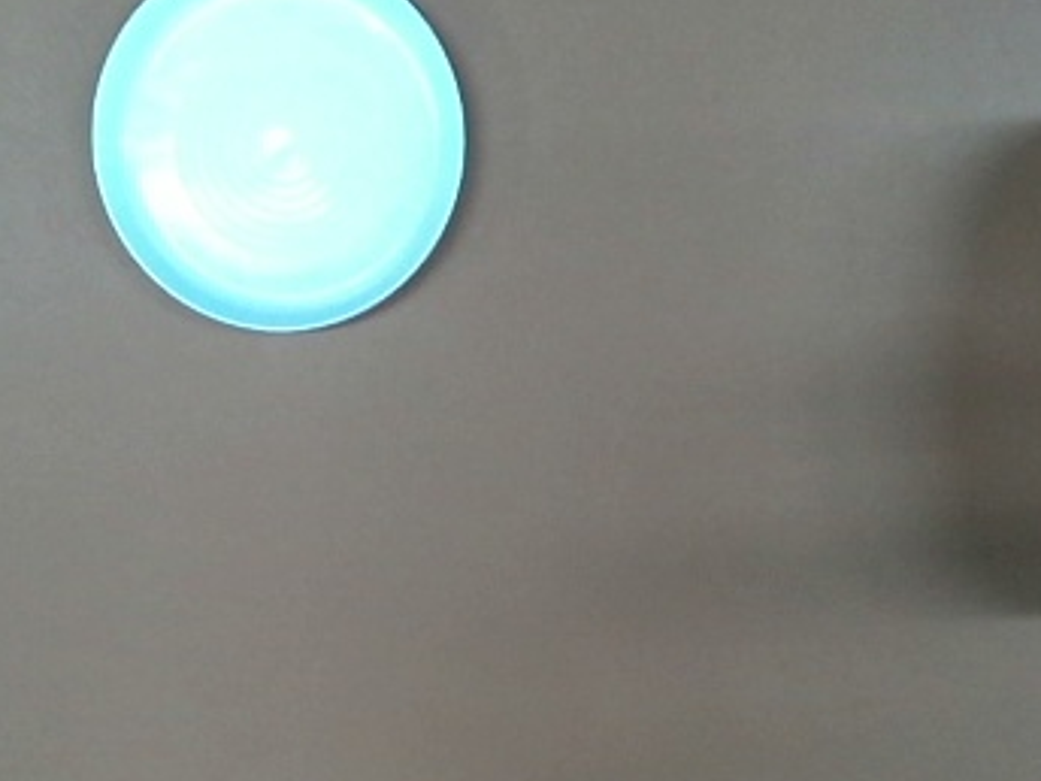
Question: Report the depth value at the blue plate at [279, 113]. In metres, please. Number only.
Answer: 0.588

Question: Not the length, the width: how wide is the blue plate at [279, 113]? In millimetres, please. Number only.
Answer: 185

